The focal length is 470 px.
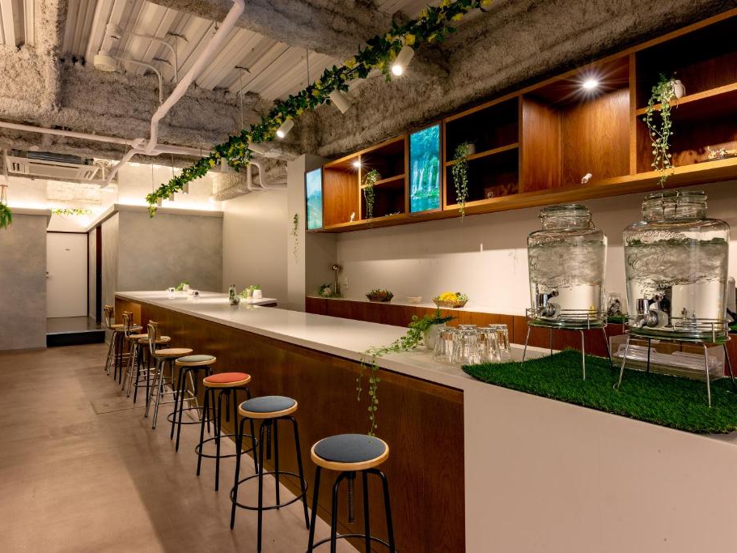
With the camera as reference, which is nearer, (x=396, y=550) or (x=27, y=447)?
(x=396, y=550)

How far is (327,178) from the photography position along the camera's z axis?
573cm

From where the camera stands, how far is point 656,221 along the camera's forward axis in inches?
50.1

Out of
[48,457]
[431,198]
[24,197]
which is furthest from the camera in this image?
[24,197]

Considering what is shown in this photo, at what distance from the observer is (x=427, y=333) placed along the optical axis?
81.3 inches

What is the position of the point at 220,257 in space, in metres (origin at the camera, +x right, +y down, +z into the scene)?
(-3.21, -0.42, 10.03)

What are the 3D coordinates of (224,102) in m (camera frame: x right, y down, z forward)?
(-1.66, -2.00, 5.34)

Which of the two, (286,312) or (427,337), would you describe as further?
(286,312)

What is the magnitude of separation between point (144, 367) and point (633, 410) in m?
6.54

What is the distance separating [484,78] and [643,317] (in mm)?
3108

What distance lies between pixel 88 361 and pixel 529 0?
745cm

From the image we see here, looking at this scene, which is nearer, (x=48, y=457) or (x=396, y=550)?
(x=396, y=550)

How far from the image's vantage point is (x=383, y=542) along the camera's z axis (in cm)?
199

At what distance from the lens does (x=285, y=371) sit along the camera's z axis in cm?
288

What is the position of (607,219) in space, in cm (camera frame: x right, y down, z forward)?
(183, -44, 360)

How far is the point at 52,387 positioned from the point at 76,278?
7553 mm

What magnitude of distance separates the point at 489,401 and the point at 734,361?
1.99 metres

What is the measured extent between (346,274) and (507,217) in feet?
8.72

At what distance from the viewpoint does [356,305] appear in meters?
5.35

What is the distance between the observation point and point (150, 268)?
909cm

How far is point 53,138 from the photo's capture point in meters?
5.70

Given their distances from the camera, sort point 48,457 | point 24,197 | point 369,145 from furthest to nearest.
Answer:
point 24,197, point 369,145, point 48,457

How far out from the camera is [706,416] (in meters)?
1.07
